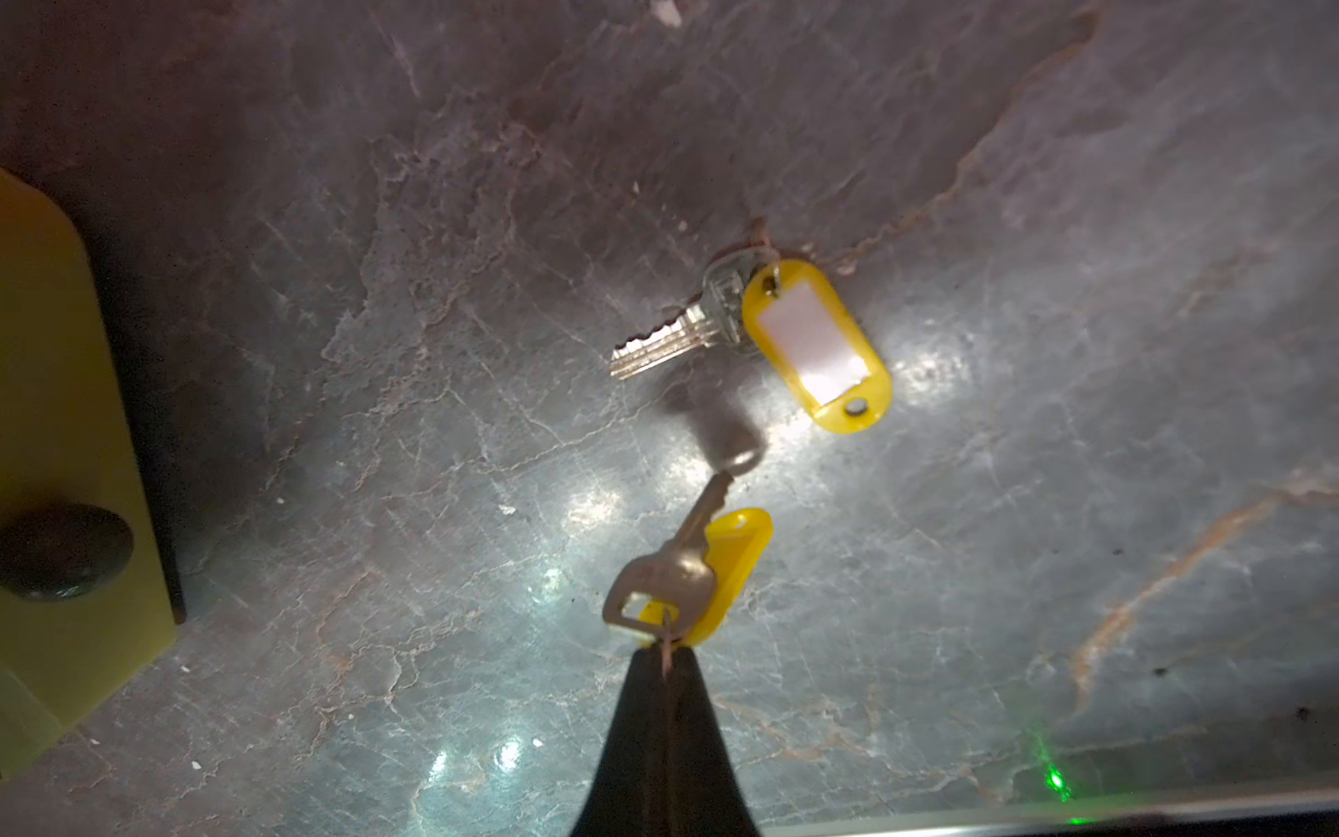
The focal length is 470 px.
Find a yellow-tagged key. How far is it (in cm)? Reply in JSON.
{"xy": [802, 326], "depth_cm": 11.6}
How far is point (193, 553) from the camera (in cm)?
20.5
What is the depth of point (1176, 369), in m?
0.110
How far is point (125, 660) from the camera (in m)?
0.199
